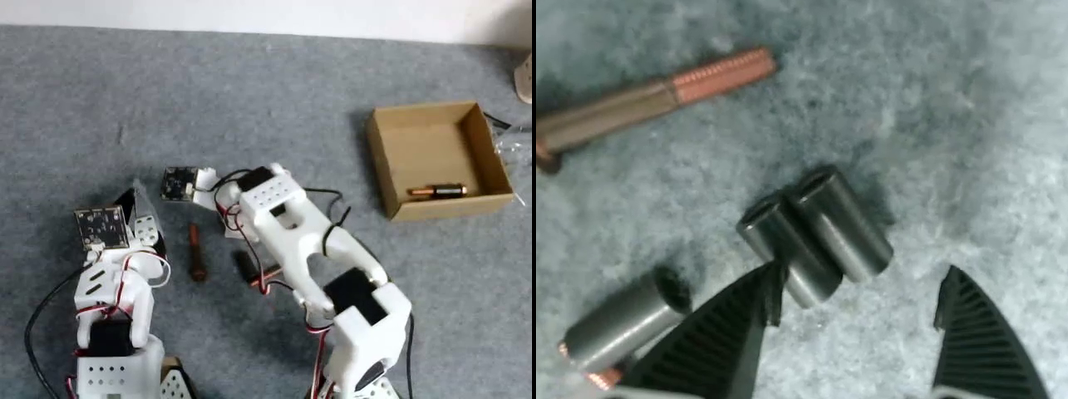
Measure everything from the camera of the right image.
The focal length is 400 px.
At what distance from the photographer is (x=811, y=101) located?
0.389 ft

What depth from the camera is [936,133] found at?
12.5 cm

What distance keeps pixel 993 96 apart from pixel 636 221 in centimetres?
11.6

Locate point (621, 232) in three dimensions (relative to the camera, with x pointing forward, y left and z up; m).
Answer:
(0.124, 0.054, -0.010)

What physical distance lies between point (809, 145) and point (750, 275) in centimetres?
4.2

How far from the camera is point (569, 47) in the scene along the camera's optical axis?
0.354 feet

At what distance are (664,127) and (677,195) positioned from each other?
0.020 m

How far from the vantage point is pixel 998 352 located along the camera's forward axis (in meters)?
0.087

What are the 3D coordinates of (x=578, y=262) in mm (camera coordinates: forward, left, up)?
(125, 68, -19)

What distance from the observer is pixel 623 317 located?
0.120 metres

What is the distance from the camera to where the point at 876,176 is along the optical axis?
5.01 inches

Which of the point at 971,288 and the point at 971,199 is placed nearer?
the point at 971,288

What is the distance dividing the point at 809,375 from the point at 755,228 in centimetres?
6.4

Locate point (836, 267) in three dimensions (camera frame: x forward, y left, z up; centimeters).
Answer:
(12.6, -1.1, -2.1)

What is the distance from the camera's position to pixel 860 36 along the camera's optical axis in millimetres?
115

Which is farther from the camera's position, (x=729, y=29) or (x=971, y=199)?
(x=971, y=199)

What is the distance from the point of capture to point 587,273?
0.127 metres

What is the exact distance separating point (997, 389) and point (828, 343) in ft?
0.235

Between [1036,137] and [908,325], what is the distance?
76 mm

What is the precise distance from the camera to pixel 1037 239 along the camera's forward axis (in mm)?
138
